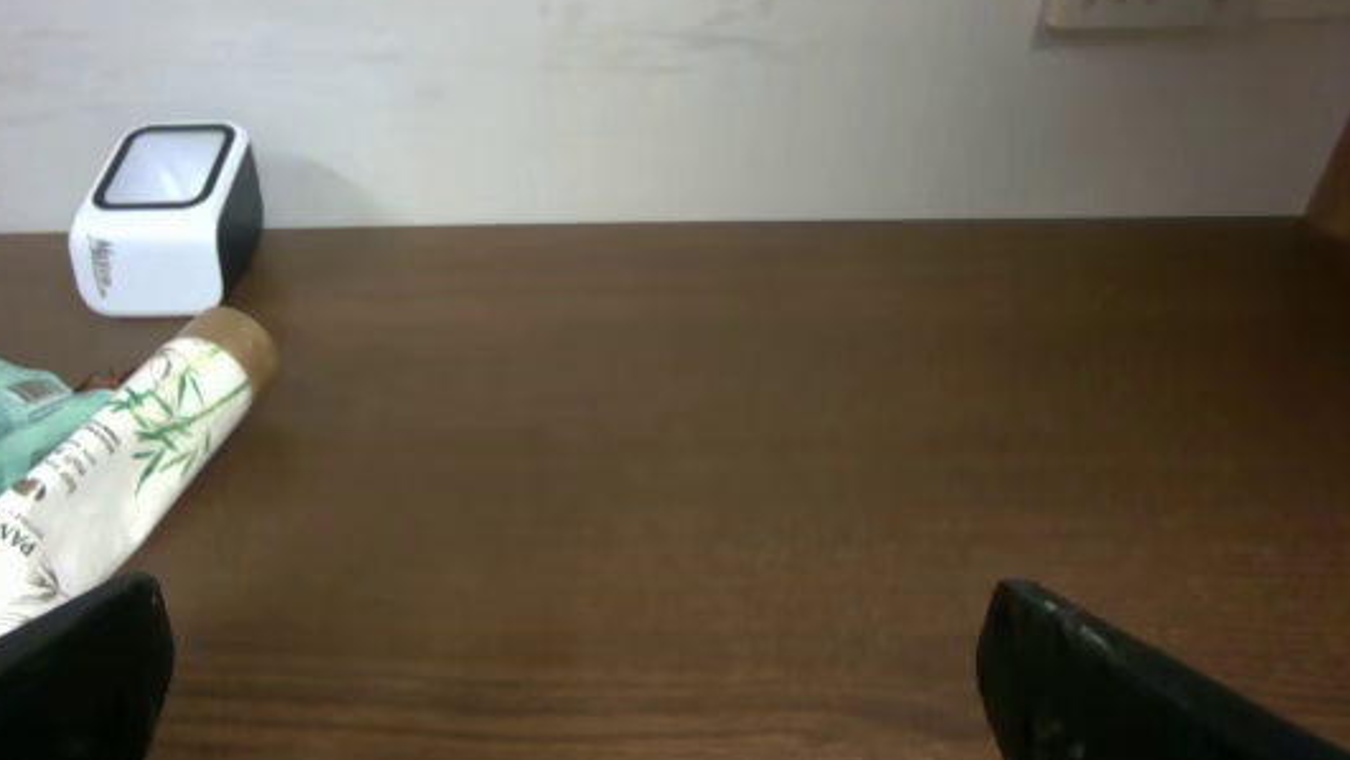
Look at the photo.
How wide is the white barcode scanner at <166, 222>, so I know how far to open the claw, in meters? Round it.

0.12 m

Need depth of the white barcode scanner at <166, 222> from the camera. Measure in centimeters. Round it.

49 cm

